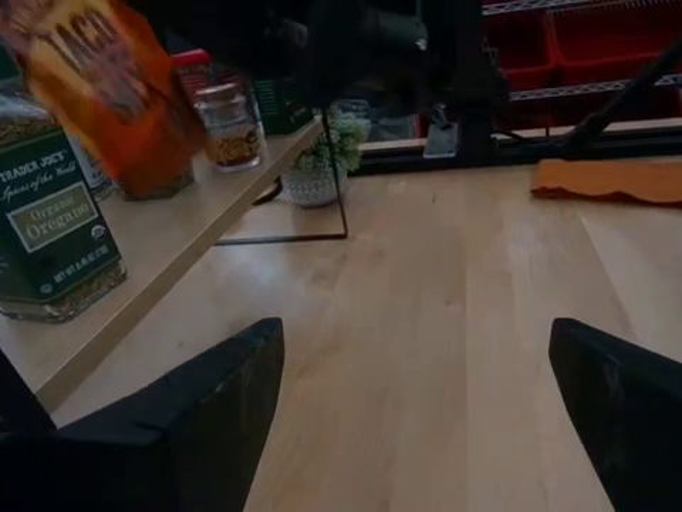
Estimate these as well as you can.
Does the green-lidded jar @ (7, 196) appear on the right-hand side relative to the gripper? No.
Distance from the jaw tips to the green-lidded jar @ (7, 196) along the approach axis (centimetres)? 7.0 centimetres.
